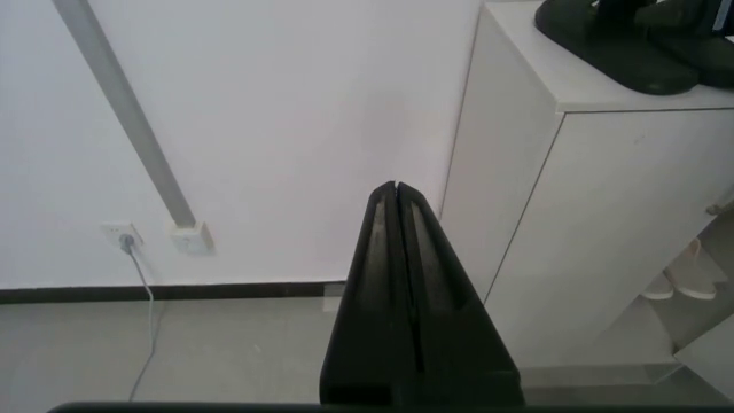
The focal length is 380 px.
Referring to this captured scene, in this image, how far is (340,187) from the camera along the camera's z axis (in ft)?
2.81

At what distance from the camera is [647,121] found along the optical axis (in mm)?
377

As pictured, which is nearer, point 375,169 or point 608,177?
point 608,177

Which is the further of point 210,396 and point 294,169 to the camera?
point 210,396

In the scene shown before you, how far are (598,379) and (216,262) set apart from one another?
1092mm

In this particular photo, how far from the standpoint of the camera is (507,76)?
0.50 meters

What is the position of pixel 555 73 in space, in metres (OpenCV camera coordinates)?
(0.210, -0.151, 0.415)

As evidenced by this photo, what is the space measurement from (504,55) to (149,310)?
117.3 cm

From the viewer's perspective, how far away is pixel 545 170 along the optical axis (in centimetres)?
41.8

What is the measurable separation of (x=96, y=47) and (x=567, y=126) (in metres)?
0.71

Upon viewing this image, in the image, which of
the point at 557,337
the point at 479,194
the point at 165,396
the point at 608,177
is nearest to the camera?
the point at 608,177

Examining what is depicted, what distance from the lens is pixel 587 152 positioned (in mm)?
401

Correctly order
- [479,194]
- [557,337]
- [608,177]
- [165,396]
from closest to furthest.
[608,177], [479,194], [557,337], [165,396]

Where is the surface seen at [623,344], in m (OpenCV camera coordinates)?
(0.642, 0.333, 0.931)

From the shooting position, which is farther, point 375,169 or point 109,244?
point 109,244

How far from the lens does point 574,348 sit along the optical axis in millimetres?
818

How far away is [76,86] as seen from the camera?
2.199 ft

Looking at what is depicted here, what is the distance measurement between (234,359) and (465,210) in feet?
2.53

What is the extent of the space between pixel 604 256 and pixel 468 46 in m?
0.40

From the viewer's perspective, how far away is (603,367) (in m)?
1.01

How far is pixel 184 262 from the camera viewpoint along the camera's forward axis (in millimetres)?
1036

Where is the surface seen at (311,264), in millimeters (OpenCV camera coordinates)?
(-152, 151, 1064)

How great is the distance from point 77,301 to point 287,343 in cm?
67.3
